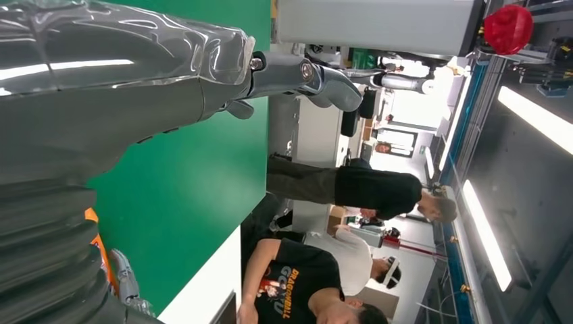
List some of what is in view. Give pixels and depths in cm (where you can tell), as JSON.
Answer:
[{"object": "green worktop", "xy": [196, 175]}, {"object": "seated person", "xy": [298, 287], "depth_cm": 143.9}, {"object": "orange bottle", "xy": [102, 250]}]

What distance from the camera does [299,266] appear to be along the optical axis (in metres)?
1.47
